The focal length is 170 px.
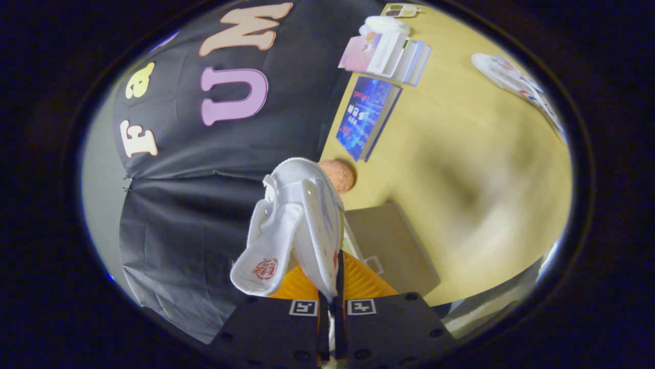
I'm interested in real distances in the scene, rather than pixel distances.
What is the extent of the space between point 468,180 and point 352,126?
371 mm

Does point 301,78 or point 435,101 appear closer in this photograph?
point 435,101

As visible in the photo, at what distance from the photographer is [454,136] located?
0.785 feet

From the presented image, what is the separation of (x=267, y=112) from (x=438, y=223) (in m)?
0.767

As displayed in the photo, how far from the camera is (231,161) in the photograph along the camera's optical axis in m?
0.721

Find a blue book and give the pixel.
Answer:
(367, 117)

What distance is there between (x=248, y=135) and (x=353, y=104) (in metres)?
0.501

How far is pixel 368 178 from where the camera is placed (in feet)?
1.596

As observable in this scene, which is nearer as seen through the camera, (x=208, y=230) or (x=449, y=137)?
(x=449, y=137)

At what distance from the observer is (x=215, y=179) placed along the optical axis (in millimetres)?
693

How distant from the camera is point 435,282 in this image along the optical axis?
0.867ft

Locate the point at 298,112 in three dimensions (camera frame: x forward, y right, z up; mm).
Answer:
(681, -149, 411)

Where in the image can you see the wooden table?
(476, 169)

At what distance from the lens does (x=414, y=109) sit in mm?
309

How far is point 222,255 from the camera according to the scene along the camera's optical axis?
1.705 ft

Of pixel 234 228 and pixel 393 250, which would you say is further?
pixel 234 228

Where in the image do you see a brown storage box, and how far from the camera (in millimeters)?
[396,246], 304 millimeters

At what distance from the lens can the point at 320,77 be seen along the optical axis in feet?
1.803

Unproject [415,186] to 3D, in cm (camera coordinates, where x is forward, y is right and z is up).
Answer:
(34.2, 18.7, 1.1)

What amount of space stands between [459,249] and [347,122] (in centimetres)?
50.1

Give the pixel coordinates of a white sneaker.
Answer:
(299, 215)
